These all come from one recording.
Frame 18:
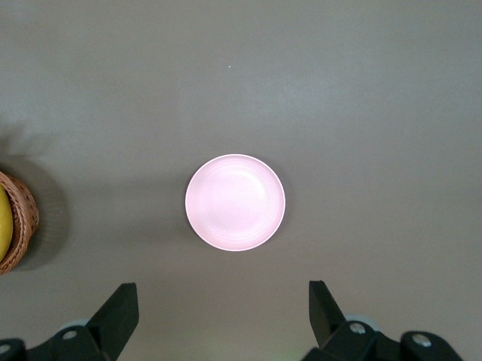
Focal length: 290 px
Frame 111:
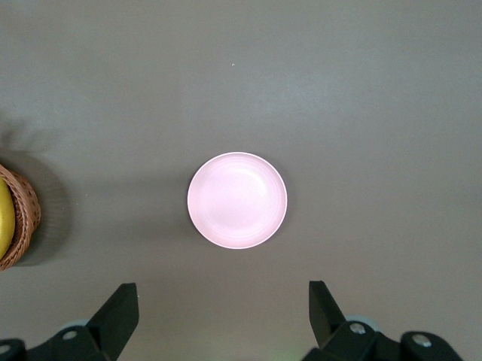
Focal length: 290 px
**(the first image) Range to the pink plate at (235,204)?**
59.1 cm

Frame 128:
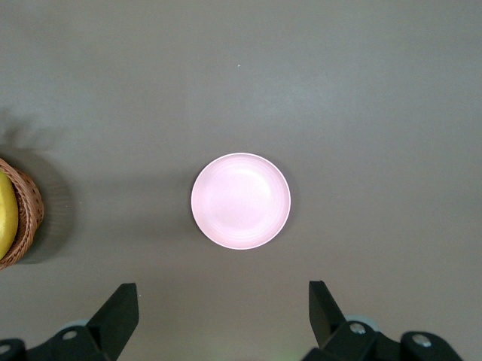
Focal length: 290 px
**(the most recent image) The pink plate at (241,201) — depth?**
59.4 cm

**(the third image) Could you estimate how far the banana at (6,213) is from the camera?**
55.0 cm

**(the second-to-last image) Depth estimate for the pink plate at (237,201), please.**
59.2 cm

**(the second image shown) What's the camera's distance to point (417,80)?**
56.1 cm

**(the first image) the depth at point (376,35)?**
54.8 cm

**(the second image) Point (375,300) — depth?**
63.5 cm

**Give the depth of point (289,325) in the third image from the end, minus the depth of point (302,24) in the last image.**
9.3 cm

